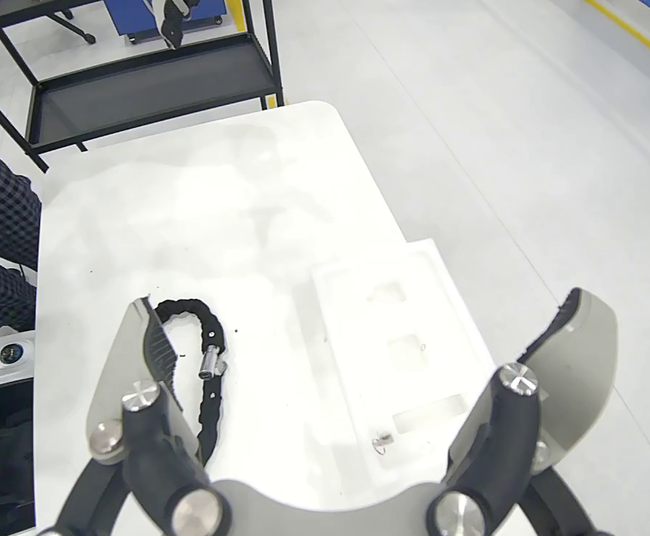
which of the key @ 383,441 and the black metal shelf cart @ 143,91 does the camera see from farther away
black metal shelf cart
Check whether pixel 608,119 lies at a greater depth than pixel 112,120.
yes
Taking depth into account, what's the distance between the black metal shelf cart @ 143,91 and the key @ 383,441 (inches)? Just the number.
50.4
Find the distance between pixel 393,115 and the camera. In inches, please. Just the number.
64.3
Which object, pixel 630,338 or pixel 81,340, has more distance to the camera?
pixel 630,338
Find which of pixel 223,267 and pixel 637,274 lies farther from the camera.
pixel 637,274
